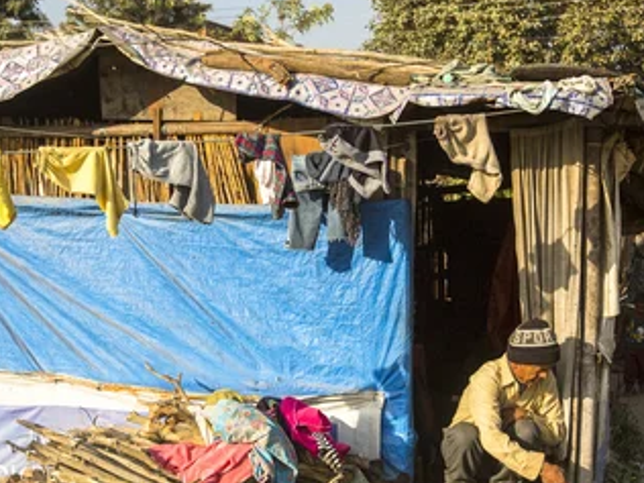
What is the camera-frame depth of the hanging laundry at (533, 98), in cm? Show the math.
Edge pixels: (508, 103), (557, 89)
Physical size across the view ≈ 30.7 cm
Apparent size = √((557 - 508)² + (103 - 89)²) = 51 px
Focal length ≈ 980 px
Depth = focal length × physical size / apparent size = 980 × 30.7 / 51 = 589.9 cm
